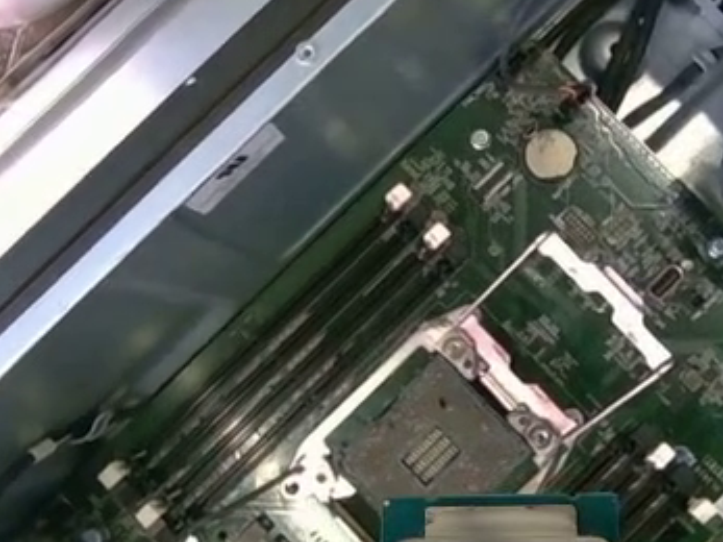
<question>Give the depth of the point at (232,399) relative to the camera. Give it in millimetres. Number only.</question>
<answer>322</answer>
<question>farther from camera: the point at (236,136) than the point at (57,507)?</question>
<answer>No</answer>
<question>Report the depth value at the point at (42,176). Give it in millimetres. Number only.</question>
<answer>370</answer>
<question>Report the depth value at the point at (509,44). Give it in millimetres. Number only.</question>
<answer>314</answer>
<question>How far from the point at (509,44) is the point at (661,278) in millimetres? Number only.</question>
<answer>106</answer>
